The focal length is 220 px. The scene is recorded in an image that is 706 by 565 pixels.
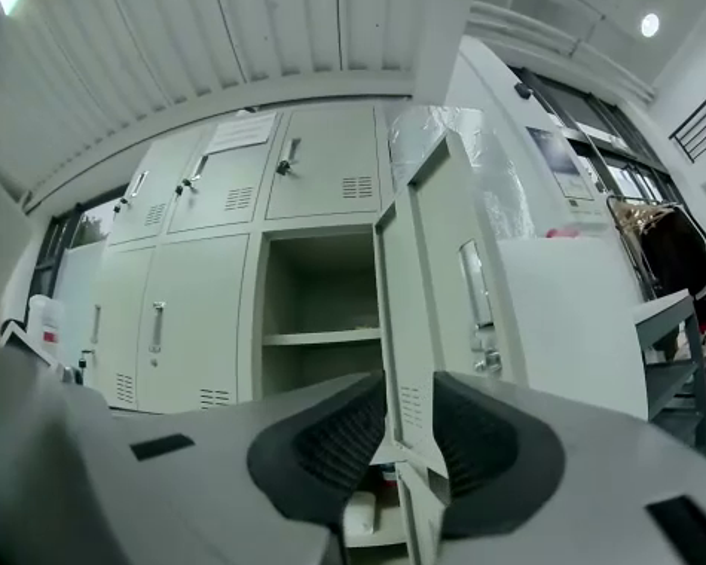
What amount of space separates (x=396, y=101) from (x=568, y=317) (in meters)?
1.714

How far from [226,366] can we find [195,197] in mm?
444

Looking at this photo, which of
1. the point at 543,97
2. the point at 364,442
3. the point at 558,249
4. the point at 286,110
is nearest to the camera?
the point at 364,442

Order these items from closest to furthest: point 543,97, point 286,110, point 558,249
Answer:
point 558,249 < point 286,110 < point 543,97

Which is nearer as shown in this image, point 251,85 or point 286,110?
point 286,110

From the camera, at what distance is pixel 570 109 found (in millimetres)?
1924

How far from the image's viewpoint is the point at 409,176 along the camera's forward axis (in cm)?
32.7

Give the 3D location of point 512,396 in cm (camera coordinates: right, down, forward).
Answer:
(5.8, 4.6, 6.8)

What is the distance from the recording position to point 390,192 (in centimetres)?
49.6

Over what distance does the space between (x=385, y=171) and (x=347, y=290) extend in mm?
415

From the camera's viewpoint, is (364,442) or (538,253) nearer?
(364,442)

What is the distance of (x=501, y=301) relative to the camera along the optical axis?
16.9 centimetres

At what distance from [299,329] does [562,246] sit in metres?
0.786

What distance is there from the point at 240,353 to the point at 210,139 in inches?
26.73

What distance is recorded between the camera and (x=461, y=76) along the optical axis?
4.994 ft

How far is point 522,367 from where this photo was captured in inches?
6.02

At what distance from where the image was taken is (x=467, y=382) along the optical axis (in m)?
0.091

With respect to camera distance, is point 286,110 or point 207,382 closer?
point 207,382

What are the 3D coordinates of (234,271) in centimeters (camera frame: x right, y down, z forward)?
(-25.3, -2.0, 46.8)

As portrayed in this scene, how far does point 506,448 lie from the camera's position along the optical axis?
52 mm

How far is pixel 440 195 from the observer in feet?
0.877

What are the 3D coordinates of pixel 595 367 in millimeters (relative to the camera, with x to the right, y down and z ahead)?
(476, 195, 285)

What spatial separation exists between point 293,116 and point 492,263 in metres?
0.744
